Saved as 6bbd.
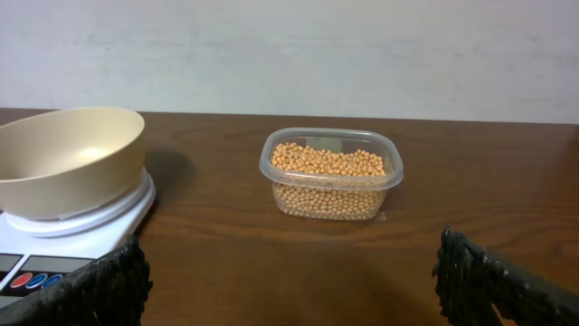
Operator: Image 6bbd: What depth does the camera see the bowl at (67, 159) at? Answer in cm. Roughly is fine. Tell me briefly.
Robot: Roughly 37 centimetres.
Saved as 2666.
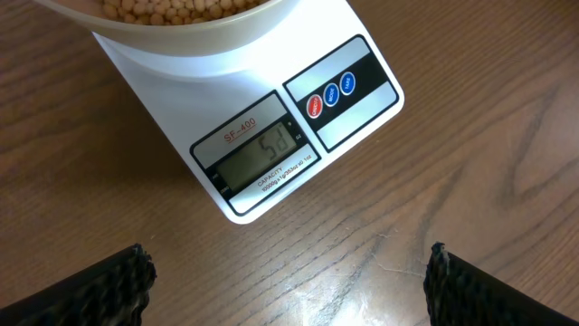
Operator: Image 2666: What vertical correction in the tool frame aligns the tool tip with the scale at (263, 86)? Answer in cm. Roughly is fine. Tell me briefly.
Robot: 3 centimetres up in the tool frame.
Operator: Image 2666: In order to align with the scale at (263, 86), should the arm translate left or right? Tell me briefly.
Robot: Hmm, left.
